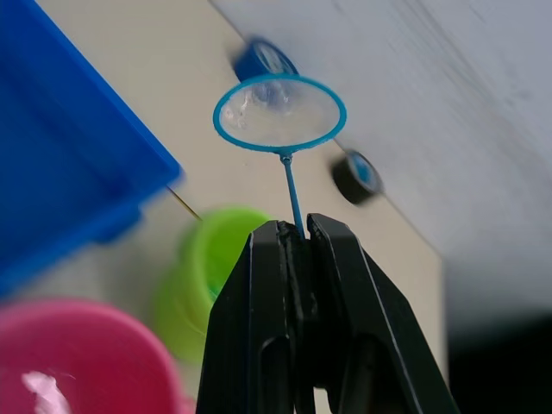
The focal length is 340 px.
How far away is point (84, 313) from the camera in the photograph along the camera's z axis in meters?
0.171

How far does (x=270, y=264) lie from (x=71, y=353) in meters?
0.173

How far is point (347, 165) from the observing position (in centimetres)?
51.8

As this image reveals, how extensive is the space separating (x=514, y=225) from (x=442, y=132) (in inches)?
9.48

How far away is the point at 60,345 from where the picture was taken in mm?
177

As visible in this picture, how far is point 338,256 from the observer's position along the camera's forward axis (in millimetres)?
69

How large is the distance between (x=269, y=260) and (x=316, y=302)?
1.2cm

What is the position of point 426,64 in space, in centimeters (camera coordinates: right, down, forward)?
(22.9, -21.5, 51.0)

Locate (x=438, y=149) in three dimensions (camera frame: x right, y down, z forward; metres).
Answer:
(0.277, -0.094, 0.572)

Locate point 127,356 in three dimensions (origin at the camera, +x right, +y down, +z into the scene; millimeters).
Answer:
(-83, 85, 186)

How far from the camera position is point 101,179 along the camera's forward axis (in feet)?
0.922

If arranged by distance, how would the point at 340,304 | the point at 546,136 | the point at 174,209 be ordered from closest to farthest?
the point at 340,304, the point at 174,209, the point at 546,136

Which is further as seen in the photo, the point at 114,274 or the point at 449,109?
the point at 449,109

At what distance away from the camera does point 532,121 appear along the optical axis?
19.99 inches

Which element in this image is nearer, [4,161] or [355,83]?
[4,161]

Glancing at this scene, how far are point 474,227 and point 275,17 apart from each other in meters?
0.528

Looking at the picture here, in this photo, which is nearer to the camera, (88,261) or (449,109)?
(88,261)

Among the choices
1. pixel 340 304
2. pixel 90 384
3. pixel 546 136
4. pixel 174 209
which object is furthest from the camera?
pixel 546 136

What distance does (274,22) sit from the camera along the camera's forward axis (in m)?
0.549

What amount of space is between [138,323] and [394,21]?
51.9cm

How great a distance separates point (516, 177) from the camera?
22.16 inches

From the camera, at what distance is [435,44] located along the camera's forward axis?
1.616 ft

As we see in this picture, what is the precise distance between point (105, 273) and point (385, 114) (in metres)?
0.493
